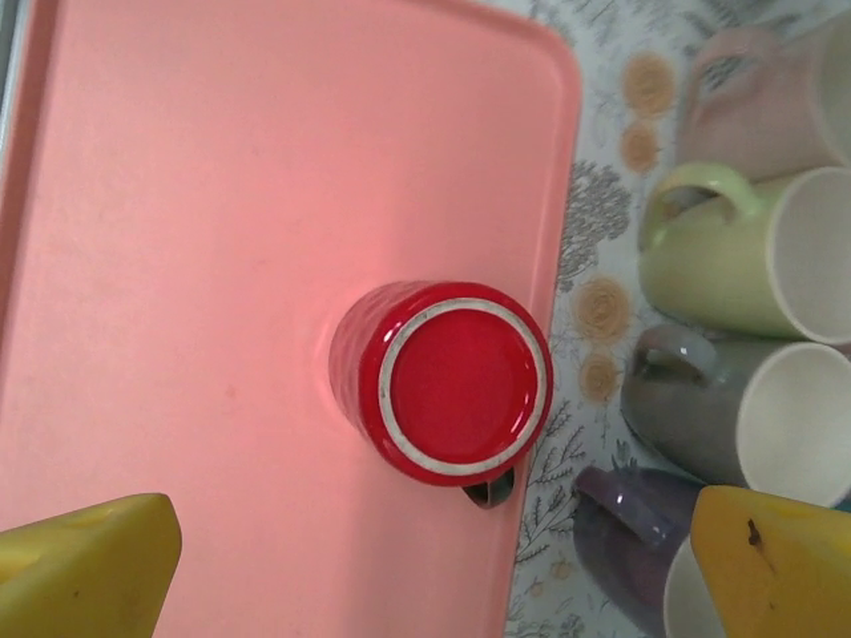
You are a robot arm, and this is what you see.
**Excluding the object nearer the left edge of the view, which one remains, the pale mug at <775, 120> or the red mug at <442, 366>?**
the pale mug

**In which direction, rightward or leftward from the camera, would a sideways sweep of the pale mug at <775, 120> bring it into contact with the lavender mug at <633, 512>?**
leftward

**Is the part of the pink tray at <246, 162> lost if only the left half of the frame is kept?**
no

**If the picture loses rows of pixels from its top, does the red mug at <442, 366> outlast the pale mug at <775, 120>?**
yes

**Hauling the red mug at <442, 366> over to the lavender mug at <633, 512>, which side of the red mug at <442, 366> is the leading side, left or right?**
right

